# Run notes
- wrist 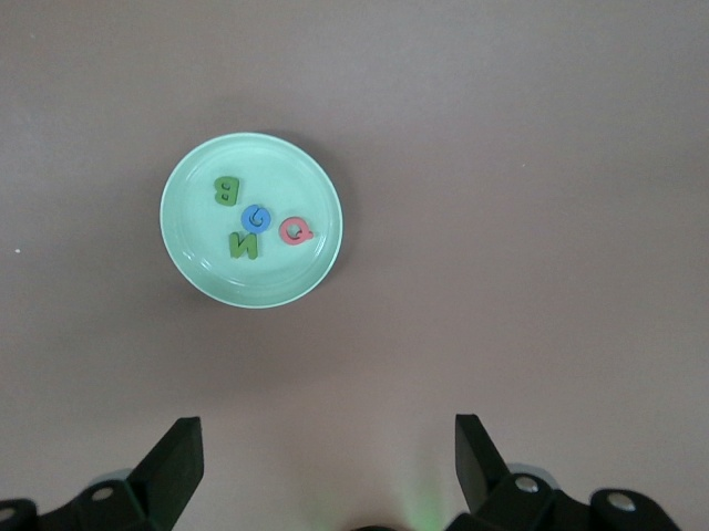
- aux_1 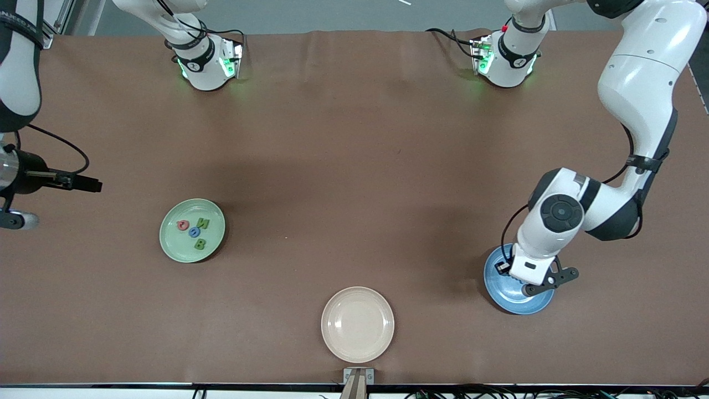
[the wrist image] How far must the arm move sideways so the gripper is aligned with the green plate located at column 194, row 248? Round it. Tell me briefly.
Close to 7 inches left.
